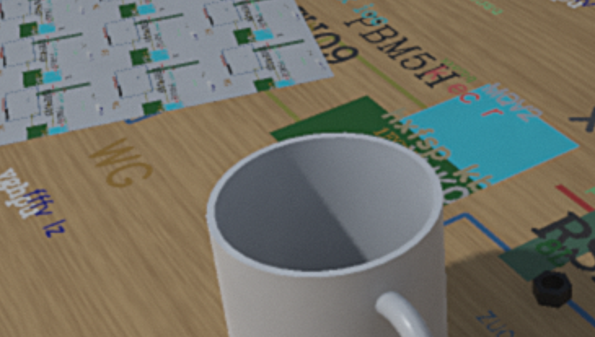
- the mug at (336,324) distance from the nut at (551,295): 14.3cm
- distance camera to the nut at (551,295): 51.2cm
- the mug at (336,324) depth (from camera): 41.2cm
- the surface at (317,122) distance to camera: 66.4cm
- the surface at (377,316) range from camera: 41.4cm
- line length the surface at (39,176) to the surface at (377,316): 29.7cm
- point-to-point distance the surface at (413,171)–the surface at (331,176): 4.2cm
